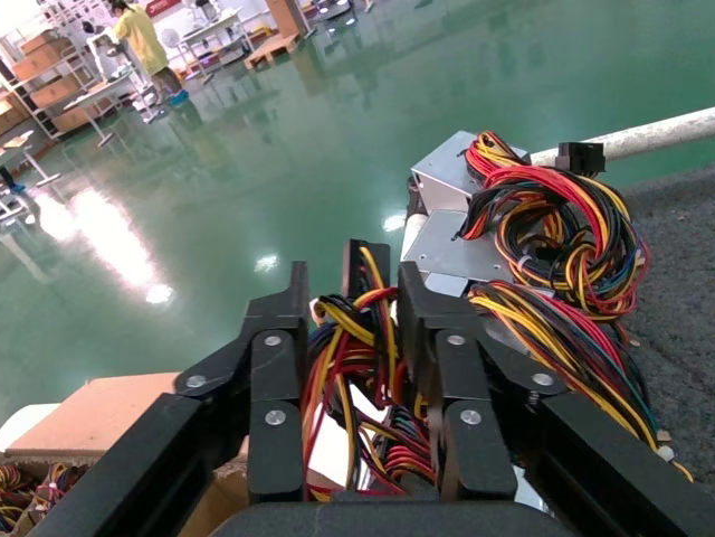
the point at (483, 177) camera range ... 0.38 metres
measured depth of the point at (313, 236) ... 2.58 metres
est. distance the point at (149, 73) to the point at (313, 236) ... 5.29 metres
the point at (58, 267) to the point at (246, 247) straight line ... 1.88 metres
